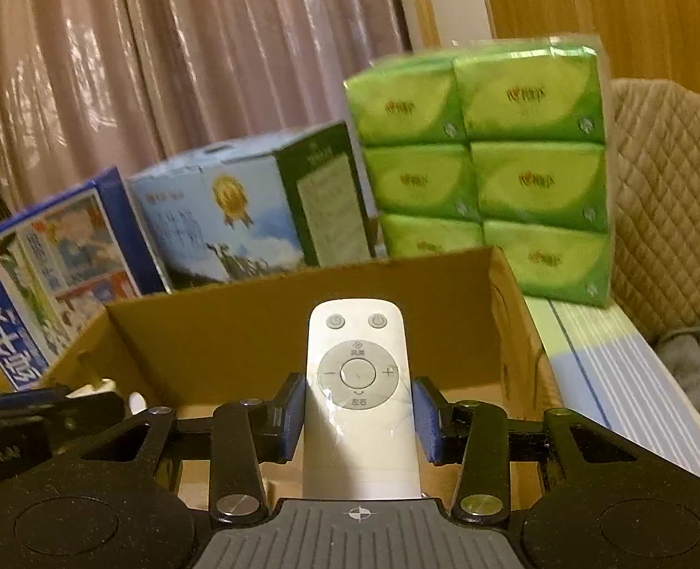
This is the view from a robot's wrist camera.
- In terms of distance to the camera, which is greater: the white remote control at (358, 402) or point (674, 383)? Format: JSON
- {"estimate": "point (674, 383)"}
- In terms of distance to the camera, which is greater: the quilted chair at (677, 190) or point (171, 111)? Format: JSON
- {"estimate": "point (171, 111)"}
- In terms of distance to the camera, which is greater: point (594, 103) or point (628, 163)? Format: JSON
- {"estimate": "point (628, 163)"}
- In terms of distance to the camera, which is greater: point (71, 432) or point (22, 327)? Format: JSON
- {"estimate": "point (22, 327)"}
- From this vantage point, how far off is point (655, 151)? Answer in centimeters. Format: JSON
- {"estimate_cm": 44.1}
